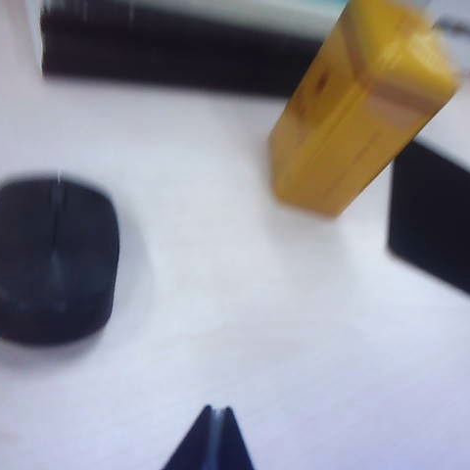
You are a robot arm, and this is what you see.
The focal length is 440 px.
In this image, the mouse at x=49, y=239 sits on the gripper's left.
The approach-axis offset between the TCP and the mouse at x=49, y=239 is 112 millimetres.
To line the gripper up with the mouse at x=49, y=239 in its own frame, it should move 88 millimetres to the left and 21 millimetres down.
